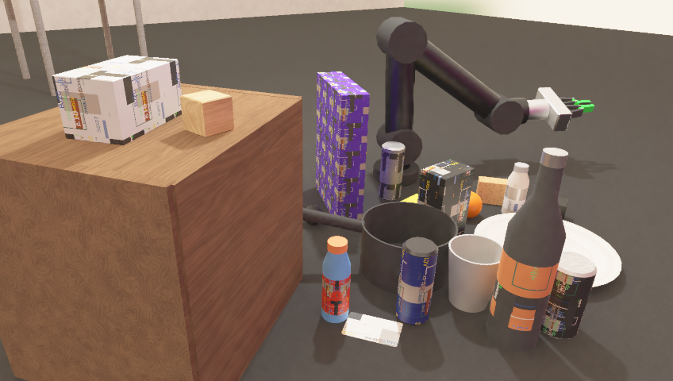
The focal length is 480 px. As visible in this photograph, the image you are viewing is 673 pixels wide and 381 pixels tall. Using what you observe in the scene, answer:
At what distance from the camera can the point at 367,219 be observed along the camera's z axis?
2.919ft

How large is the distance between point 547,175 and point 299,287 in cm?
44.0

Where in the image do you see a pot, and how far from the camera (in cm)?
[394, 232], 94.6 cm

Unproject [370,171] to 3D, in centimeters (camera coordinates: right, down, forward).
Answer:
(9.1, -5.0, 128.9)

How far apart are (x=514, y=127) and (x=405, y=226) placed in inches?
20.06

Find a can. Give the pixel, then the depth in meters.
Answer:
(569,295), 0.691 meters

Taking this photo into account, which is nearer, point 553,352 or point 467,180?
point 553,352

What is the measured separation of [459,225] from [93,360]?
0.681 m

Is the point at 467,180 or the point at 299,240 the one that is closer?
the point at 299,240

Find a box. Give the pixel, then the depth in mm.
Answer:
(341, 144), 937 mm

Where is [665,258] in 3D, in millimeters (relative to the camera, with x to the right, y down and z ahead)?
(651, 134, 943)

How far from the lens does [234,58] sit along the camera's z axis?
2679mm

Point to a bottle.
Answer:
(529, 260)

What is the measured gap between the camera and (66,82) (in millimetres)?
496

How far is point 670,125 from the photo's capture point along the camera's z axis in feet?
5.749

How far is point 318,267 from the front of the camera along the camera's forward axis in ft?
2.887

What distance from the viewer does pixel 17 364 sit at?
0.621m

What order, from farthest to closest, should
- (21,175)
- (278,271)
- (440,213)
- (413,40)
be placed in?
(413,40) > (440,213) > (278,271) > (21,175)

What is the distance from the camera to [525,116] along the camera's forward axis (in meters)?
1.250

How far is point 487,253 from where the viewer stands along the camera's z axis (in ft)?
2.616

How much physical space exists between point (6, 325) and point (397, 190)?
785 millimetres
